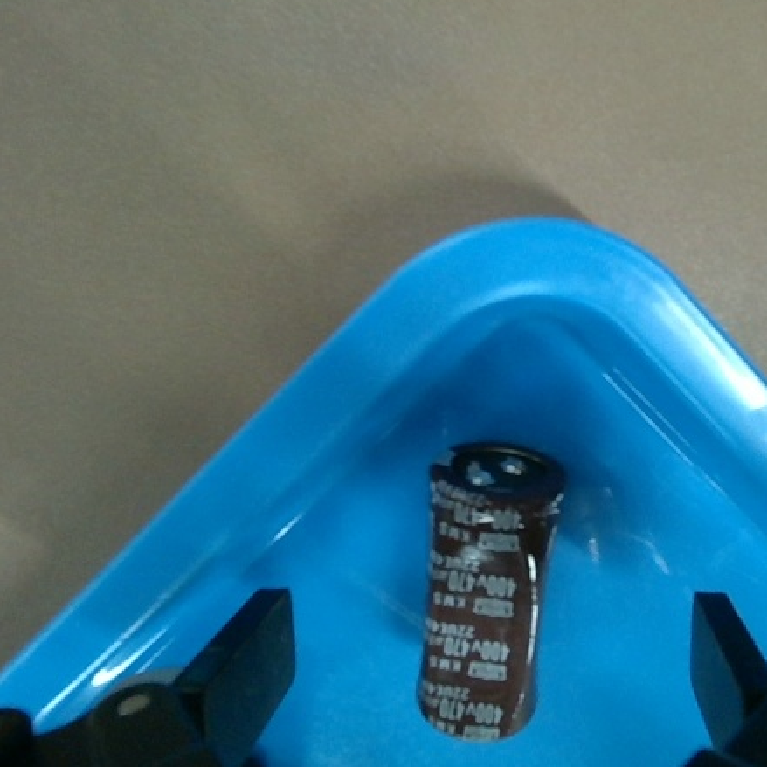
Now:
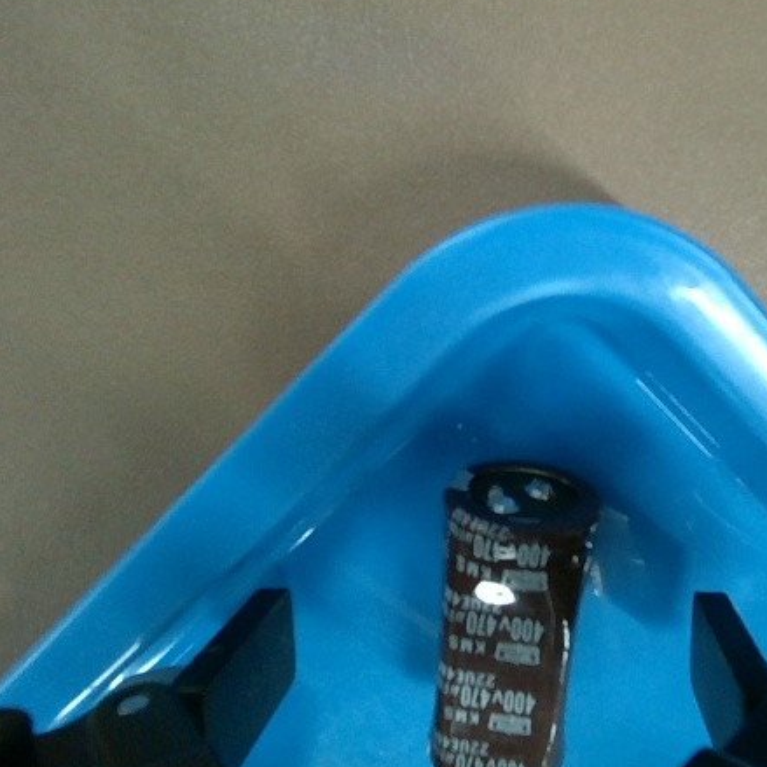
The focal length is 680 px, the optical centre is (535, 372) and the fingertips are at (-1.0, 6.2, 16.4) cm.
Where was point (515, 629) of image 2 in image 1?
[491, 586]
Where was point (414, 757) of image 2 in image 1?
[404, 712]
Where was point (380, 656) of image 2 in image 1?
[372, 620]
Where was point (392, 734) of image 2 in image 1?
[384, 692]
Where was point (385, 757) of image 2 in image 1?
[377, 712]
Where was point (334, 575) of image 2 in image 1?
[330, 545]
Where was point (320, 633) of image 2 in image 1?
[317, 597]
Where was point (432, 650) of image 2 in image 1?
[418, 612]
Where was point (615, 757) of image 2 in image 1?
[586, 709]
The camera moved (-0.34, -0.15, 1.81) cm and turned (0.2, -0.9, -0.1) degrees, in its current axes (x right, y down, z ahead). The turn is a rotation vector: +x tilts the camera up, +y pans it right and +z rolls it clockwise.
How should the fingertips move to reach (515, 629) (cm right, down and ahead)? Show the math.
Match in image 1: (491, 586)
Lens distortion: small
Without the rotation = (491, 586) rotated by (-0.2, 0.9, 0.1) degrees = (501, 588)
Parallax in y = 588 - 629 = -41 px
Pixels from centre = 588 - 372 = 216 px
Depth = (focal length · move down - pixels from centre · move ahead) / parallax = (680 · (-0.15) - 216 · 1.81) / (-41) = (-102 - 390.96) / (-41) = -492.96 / (-41) = 12.0 cm
Right of the camera = (x - centre x) · depth / focal length = (515 - 535) · 12.0 / 680 = -0.4 cm
Down from the camera = (y - centre y) · depth / focal length = (629 - 372) · 12.0 / 680 = 4.5 cm
Offset = (right, down, depth) - fingertips = (-0.4, 4.5, 12.0) - (-1.0, 6.2, 16.4) = (0.6, -1.7, -4.4) cm
Between the fingers? no
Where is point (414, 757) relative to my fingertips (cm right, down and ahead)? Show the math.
Match in image 1: (404, 712)
Lens distortion: small
Without the rotation = (404, 712) rotated by (-0.2, 0.9, 0.1) degrees = (414, 714)
Parallax in y = 714 - 757 = -43 px
Pixels from centre = 714 - 372 = 342 px
Depth = (focal length · move down - pixels from centre · move ahead) / parallax = (680 · (-0.15) - 342 · 1.81) / (-43) = (-102 - 619.02) / (-43) = -721.02 / (-43) = 16.8 cm
Right of the camera = (x - centre x) · depth / focal length = (414 - 535) · 16.8 / 680 = -3.0 cm
Down from the camera = (y - centre y) · depth / focal length = (757 - 372) · 16.8 / 680 = 9.5 cm
Offset = (right, down, depth) - fingertips = (-3.0, 9.5, 16.8) - (-1.0, 6.2, 16.4) = (-2.0, 3.3, 0.4) cm
Between the fingers? no
